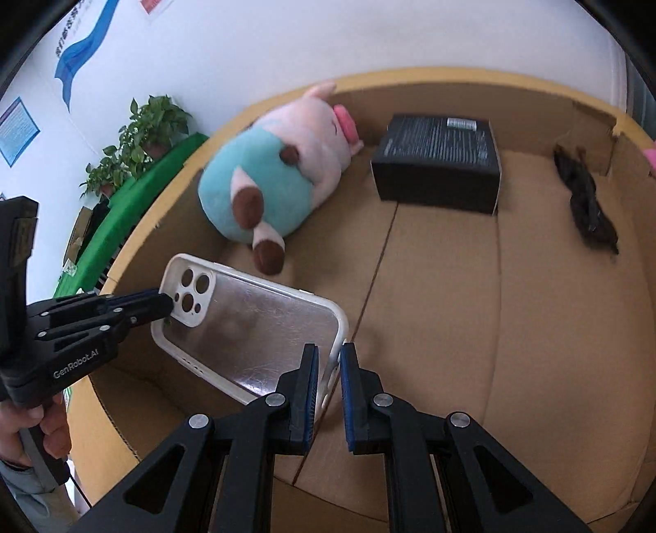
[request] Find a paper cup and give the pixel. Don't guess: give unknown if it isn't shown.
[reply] unknown
[request] Now determine: point (457,369) or point (341,78), which is farther from the camera?
[reply] Point (341,78).
[request] Is there a plush pig in view?
[reply] Yes.
[request] Do you have the open carton in sight?
[reply] Yes.
[request] How far do you reckon point (225,289) is from the phone case @ (263,328)? Don't guess: give unknown if it isn't shown.
[reply] Roughly 4.0 cm.
